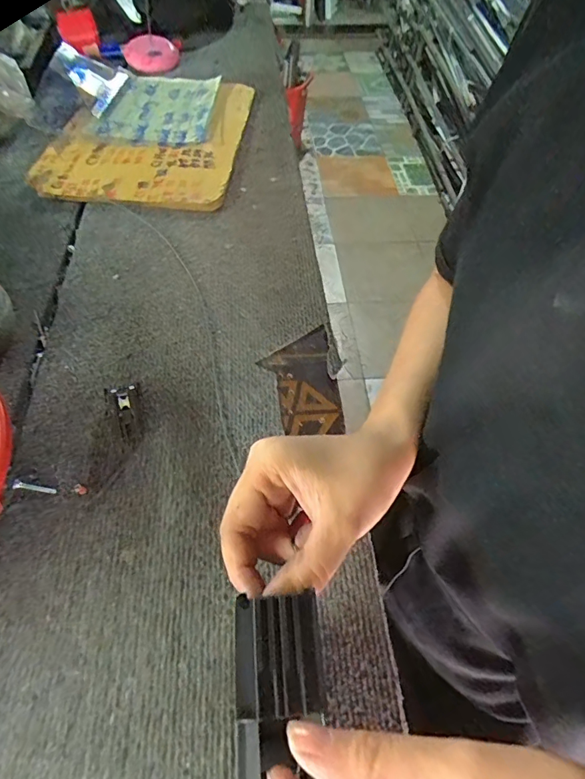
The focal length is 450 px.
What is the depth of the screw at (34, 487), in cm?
32.5
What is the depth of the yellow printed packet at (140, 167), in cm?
60.8
